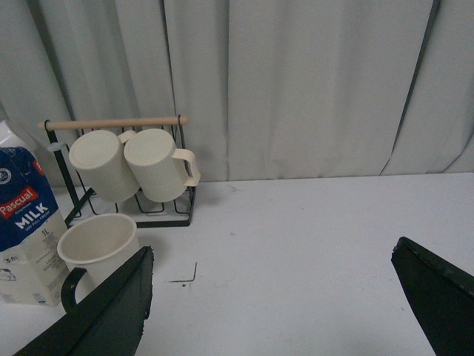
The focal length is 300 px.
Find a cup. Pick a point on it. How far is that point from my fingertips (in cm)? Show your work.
Where the fingertips would meet: pixel (260, 248), depth ≈ 10.0 cm
Cup: pixel (96, 248), depth ≈ 41.3 cm
Forward = object depth − fingertip depth = 41.3 − 10.0 = 31.3 cm
Right of the fingertips ≈ -20.6 cm
Down from the fingertips ≈ 7.2 cm
Distance = √(forward² + right² + down²) = √(31.3² + (-20.6)² + 7.2²) = 38.2 cm
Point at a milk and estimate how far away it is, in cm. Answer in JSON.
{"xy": [26, 222], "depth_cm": 33.3}
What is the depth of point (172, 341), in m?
0.339
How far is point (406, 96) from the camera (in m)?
0.534
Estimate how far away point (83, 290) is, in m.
0.358
